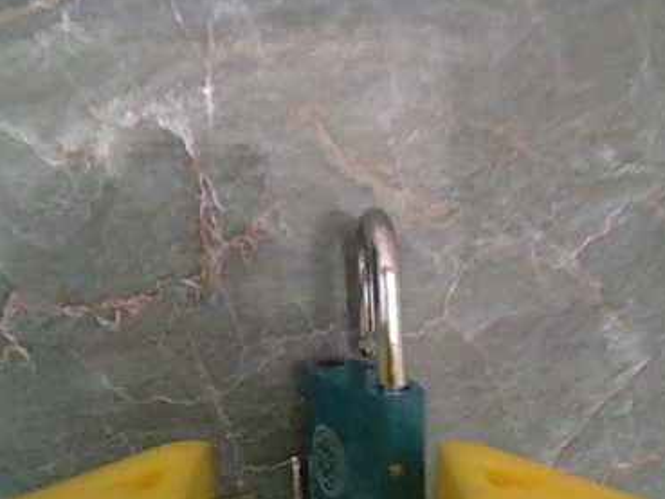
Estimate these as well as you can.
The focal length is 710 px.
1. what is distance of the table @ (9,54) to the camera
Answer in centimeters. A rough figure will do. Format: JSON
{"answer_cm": 10}
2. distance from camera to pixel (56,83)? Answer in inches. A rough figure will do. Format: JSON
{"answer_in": 4}
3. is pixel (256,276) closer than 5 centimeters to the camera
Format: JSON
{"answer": false}
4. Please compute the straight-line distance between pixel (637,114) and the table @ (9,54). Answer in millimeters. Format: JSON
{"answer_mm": 105}
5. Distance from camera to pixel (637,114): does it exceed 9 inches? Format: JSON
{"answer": false}
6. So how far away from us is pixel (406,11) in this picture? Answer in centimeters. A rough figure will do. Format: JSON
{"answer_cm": 12}
